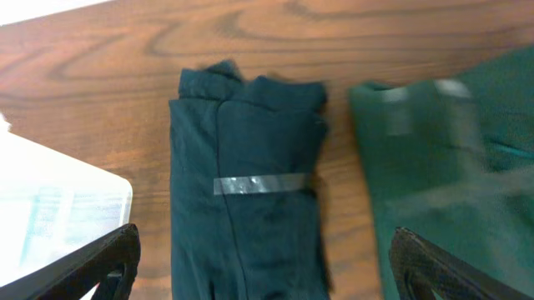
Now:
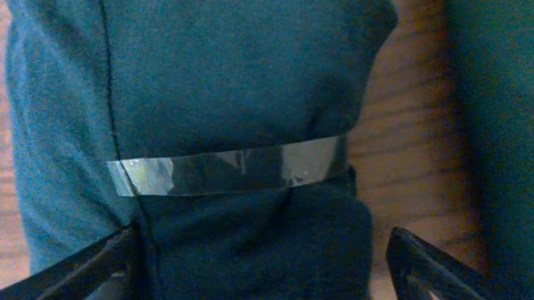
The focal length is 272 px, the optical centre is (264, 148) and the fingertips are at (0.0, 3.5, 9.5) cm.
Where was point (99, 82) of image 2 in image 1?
[214, 150]
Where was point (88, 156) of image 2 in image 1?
[207, 177]
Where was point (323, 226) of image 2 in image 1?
[298, 210]
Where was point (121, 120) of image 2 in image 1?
[221, 164]
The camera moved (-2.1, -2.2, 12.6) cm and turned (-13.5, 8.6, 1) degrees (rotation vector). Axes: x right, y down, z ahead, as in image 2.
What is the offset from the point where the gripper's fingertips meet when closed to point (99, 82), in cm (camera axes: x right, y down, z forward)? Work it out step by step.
Match in image 1: (214, 150)
Lens distortion: small
With the camera's turn undone = (214, 150) rotated by (13.5, -8.6, -1) degrees = (168, 85)
Parallax in x = 168 − 99 = 69 px
Pixels from centre = 168 − 264 = -96 px
Depth = (focal length × move right − pixels from centre × move ahead) / parallax = (272 × (-2.1) − (-96) × 12.6) / 69 = (-571.2 − (-1209.6)) / 69 = 638.4 / 69 = 9.3 cm
Right of the camera = (x − centre x) × depth / focal length = (99 − 264) × 9.3 / 272 = -5.6 cm
Down from the camera = (y − centre y) × depth / focal length = (82 − 148) × 9.3 / 272 = -2.3 cm
From the fingertips = (right, down, depth) − fingertips = (-5.6, -2.3, 9.3) − (0.0, 3.5, 9.5) = (-5.6, -5.8, -0.2) cm
Is that point where the fingertips would close? no
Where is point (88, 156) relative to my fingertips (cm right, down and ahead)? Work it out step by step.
Match in image 1: (207, 177)
Lens distortion: small
With the camera's turn undone = (207, 177) rotated by (13.5, -8.6, -1) degrees = (162, 114)
Parallax in x = 162 − 88 = 74 px
Pixels from centre = 162 − 264 = -102 px
Depth = (focal length × move right − pixels from centre × move ahead) / parallax = (272 × (-2.1) − (-102) × 12.6) / 74 = (-571.2 − (-1285.2)) / 74 = 714 / 74 = 9.6 cm
Right of the camera = (x − centre x) × depth / focal length = (88 − 264) × 9.6 / 272 = -6.2 cm
Down from the camera = (y − centre y) × depth / focal length = (156 − 148) × 9.6 / 272 = 0.3 cm
From the fingertips = (right, down, depth) − fingertips = (-6.2, 0.3, 9.6) − (0.0, 3.5, 9.5) = (-6.2, -3.2, 0.1) cm
Is that point where the fingertips would close? no
